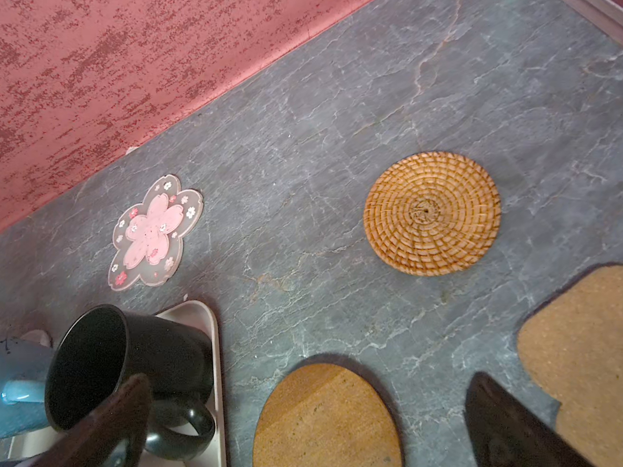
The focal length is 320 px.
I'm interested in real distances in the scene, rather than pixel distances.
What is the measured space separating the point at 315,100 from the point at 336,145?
0.079m

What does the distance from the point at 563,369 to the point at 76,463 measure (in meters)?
0.240

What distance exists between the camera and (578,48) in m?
0.273

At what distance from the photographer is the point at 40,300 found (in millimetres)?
460

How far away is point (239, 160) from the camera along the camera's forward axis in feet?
1.307

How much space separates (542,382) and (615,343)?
4.4 cm

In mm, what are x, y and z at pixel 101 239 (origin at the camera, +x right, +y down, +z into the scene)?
(-302, 7, 456)

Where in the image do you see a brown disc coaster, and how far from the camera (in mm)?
(327, 433), 233 mm

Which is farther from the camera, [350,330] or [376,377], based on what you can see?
[350,330]

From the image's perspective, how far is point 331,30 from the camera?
1.384 ft

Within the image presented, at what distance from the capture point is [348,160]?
32.9 centimetres

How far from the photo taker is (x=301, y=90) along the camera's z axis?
0.401 metres

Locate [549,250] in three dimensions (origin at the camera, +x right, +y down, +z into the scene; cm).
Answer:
(16.5, 1.1, 22.9)

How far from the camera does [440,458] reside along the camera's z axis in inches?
8.35

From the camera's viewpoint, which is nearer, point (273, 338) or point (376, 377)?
point (376, 377)

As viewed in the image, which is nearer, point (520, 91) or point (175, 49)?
point (520, 91)

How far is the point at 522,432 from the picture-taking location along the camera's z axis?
0.076 meters

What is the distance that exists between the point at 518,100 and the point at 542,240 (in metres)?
0.123
